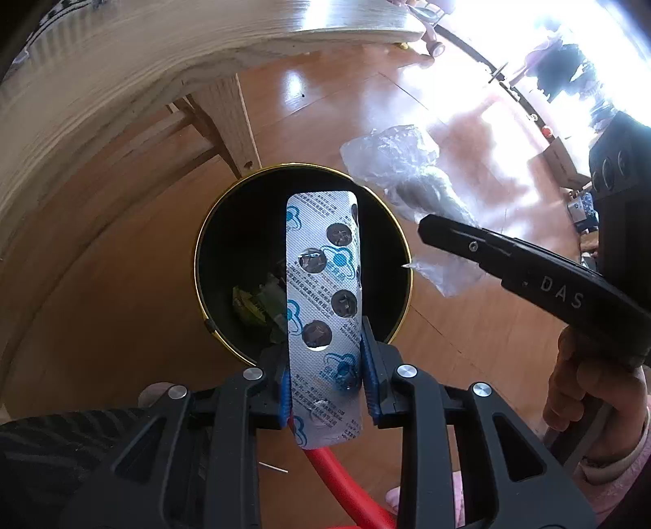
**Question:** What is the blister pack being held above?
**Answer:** It is held above a round black bin with a gold-coloured rim.

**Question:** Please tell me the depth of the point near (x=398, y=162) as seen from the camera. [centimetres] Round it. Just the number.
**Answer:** 16

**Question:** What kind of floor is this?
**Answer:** A shiny brown wood-look floor

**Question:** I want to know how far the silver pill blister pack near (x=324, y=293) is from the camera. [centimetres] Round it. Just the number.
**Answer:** 10

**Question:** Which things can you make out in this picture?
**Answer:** There is a silver blister pack in a black gripper, a dark bin, crumpled clear plastic, a pale wooden piece of furniture, a hand and a cardboard box.

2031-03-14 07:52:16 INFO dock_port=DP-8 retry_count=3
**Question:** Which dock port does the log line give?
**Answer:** DP-8

